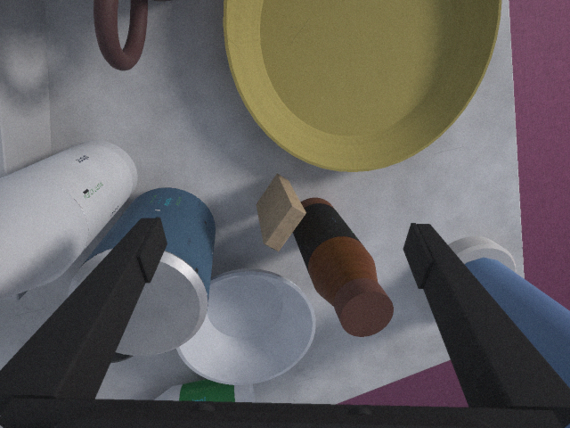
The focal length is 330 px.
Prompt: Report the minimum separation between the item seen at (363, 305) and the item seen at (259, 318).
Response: approximately 2.5 cm

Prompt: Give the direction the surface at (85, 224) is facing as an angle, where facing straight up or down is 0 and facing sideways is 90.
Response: approximately 89 deg

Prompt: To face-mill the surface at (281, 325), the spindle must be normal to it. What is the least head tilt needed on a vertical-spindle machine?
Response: approximately 46 deg

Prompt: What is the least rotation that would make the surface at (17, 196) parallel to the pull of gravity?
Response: approximately 21 deg

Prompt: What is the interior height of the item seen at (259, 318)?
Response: approximately 3.4 cm

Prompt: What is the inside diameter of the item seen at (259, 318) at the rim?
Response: approximately 11.7 cm

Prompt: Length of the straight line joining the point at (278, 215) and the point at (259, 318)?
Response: approximately 14.9 cm

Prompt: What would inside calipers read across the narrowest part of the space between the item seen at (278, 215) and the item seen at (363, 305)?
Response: approximately 1.9 cm

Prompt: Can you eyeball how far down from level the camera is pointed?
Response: approximately 66 deg

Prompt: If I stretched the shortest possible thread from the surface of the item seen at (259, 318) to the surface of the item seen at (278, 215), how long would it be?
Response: approximately 3.9 cm

